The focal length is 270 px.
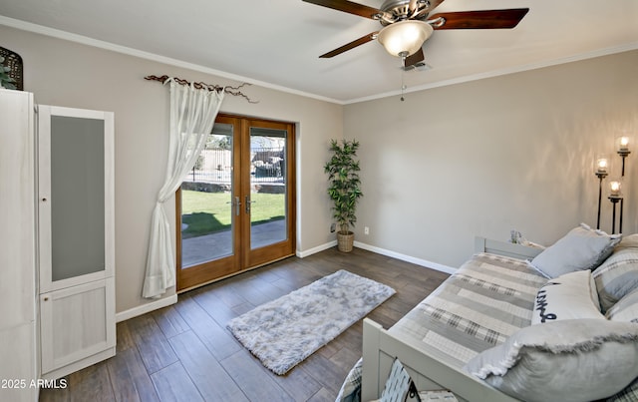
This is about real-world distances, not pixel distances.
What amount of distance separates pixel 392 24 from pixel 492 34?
128cm

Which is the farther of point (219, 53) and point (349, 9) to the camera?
point (219, 53)

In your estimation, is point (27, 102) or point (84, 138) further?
point (84, 138)

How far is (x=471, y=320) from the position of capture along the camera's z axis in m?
1.58

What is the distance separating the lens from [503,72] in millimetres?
3145

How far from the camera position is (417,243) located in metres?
4.07

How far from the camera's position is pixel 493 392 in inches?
35.8

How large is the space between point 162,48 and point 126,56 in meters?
0.35

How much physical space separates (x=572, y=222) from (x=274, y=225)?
3.68 m

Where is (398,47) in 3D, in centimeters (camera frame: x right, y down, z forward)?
(53, -103, 179)

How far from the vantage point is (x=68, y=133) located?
1927 mm

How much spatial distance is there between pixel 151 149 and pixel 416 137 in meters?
3.44

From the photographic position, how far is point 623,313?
1119 mm

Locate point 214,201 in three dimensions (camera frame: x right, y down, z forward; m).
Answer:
(-1.34, 0.00, 3.43)

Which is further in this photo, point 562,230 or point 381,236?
point 381,236

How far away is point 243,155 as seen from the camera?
3.62m

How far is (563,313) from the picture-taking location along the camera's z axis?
4.16 ft

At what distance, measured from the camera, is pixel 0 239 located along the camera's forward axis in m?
1.45

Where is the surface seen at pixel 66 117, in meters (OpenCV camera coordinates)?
(-1.81, -0.60, 1.91)

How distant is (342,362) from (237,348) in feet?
2.85

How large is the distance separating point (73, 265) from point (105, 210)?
0.44m

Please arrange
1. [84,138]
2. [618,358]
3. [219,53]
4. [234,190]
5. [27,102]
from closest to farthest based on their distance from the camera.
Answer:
[618,358] < [27,102] < [84,138] < [219,53] < [234,190]

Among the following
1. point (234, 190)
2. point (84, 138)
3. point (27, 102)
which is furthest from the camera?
point (234, 190)
